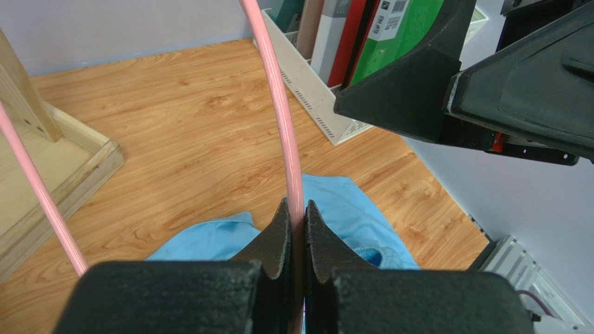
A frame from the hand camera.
Q: What is the distance between the camera and the spot at (112,182)?
A: 12 inches B: 18 inches
A: B
Q: Estimate how far the spot at (412,226) lies from the spot at (54,113) in the physical scene.
A: 25 inches B: 12 inches C: 17 inches D: 37 inches
A: A
Q: how far apart the spot at (445,257) and the spot at (63,81)
A: 31 inches B: 9 inches C: 17 inches
A: A
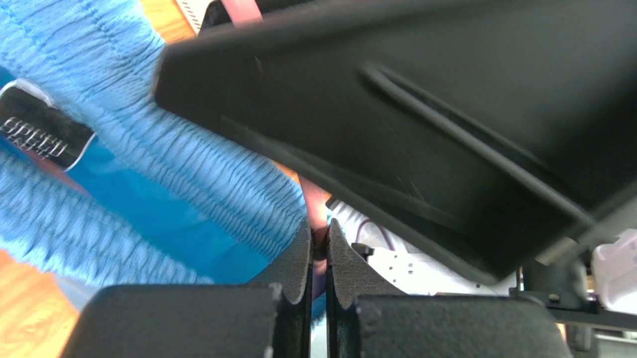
Q: What is the distance between the camera and the spot at (582,269)?
A: 22 inches B: 14 inches C: 35 inches
A: B
Q: Estimate how far the spot at (446,225) lies from the spot at (149,47) in the physical scene.
A: 30 inches B: 10 inches C: 17 inches D: 6 inches
A: D
Q: how far apart the spot at (542,277) and the spot at (507,235)
A: 5 inches B: 8 inches C: 14 inches
A: C
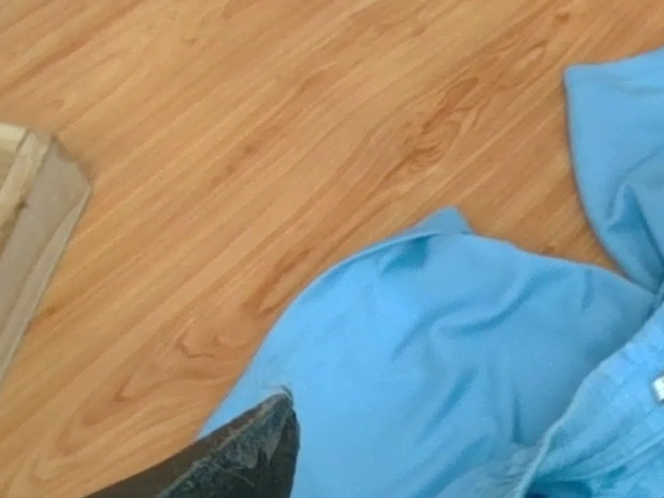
Q: What is the distance between the camera and the spot at (332,142)?
A: 109 inches B: 22 inches C: 64 inches D: 38 inches
A: B
Q: Estimate how far the spot at (205,478) lies from the spot at (332,142) in the physical scene.
A: 6 inches B: 18 inches C: 11 inches D: 32 inches
A: B
Q: how far apart the spot at (566,75) and the spot at (573,206)
A: 1 inch B: 2 inches C: 4 inches
A: C
